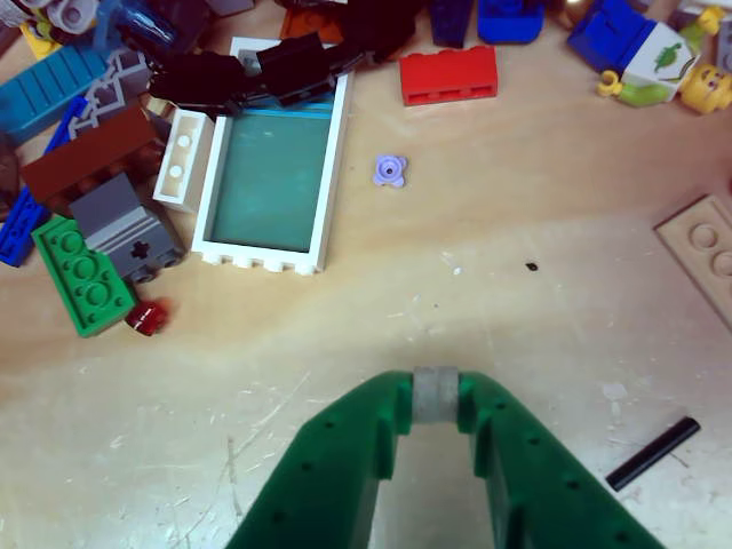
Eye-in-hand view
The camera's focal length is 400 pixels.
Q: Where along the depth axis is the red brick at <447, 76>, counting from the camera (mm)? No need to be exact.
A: About 144 mm.
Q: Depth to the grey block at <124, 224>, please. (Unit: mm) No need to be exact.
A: I'd estimate 138 mm.
